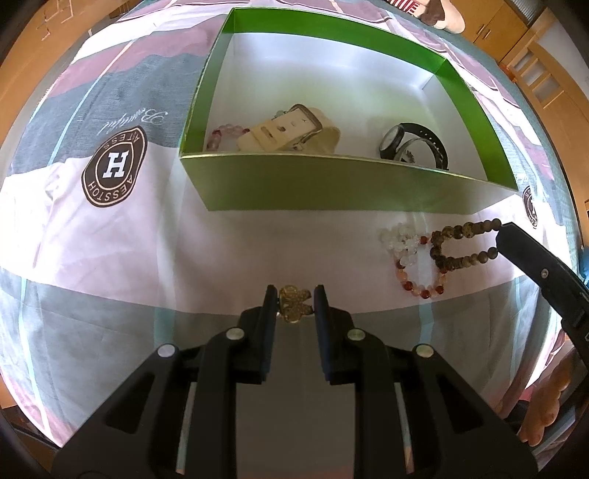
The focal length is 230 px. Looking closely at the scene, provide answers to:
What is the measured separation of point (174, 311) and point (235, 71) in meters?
0.24

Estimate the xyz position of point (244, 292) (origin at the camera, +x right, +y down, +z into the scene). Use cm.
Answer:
(-3.3, 3.8, 14.6)

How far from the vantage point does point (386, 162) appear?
0.10 metres

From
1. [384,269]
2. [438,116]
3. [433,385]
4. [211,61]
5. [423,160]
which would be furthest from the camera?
[438,116]

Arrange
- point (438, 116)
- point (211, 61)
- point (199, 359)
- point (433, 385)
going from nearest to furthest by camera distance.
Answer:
point (433, 385) < point (199, 359) < point (211, 61) < point (438, 116)

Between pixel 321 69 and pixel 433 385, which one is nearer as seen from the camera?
pixel 433 385

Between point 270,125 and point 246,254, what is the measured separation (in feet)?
0.28

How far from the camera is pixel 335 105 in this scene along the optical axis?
0.20 metres

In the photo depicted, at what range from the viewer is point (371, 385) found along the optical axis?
0.05 meters

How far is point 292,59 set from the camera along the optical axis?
210 mm

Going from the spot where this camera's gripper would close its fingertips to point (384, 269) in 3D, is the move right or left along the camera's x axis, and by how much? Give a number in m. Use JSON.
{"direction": "right", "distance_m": 0.071}

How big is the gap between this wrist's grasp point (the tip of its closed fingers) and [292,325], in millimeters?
31

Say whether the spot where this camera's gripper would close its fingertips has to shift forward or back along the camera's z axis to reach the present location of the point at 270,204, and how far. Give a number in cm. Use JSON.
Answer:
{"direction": "forward", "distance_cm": 2.3}

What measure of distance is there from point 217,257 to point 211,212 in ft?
0.11

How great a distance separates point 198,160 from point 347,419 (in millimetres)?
201

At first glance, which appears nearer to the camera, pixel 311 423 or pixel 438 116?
pixel 311 423

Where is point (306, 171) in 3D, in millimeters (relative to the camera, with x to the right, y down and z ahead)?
(6, -32, 112)

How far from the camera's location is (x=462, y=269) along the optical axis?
18.1cm

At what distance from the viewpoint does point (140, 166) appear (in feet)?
0.50

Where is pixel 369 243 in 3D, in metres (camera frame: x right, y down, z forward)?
(0.058, 0.006, 0.170)

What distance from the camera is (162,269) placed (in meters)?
0.14

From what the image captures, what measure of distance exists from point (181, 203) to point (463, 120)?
0.31m

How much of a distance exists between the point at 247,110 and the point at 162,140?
0.269 feet

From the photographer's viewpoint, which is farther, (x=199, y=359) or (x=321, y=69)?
(x=321, y=69)

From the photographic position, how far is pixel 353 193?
0.14 metres

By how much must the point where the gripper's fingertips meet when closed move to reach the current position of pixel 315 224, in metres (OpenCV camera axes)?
(0.016, -0.042, 0.036)

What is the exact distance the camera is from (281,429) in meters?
0.12
